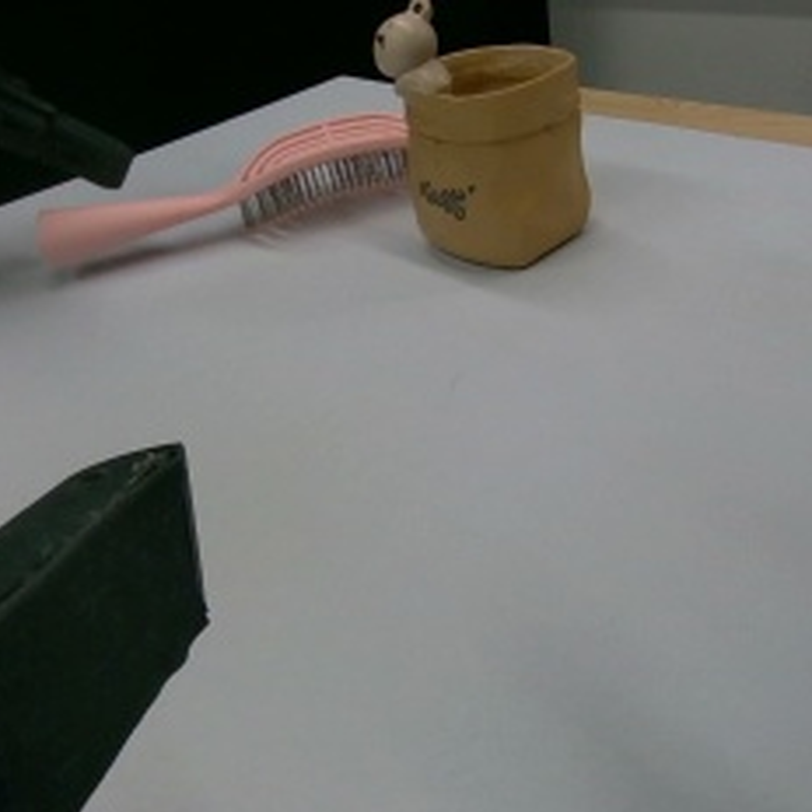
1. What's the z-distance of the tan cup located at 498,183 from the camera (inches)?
Depth: 12.4 inches.
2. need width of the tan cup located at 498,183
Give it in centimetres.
That'd be about 7.3 centimetres.
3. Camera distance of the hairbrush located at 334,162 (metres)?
0.426 metres or so.
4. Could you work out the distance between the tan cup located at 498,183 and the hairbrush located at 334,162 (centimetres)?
Close to 15.1 centimetres.
